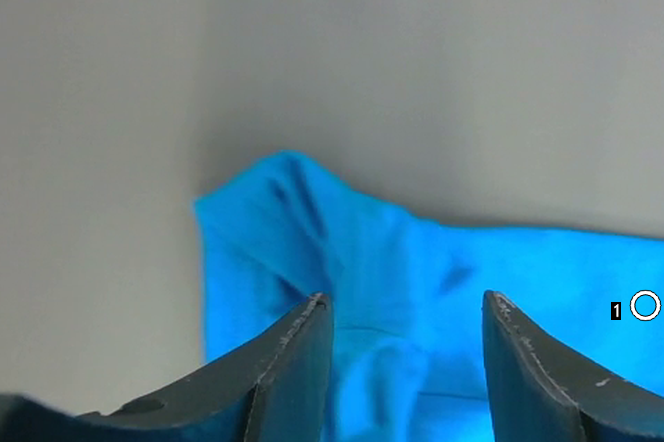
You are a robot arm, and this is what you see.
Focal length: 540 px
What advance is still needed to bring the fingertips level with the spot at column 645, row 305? Approx. 5.1 centimeters
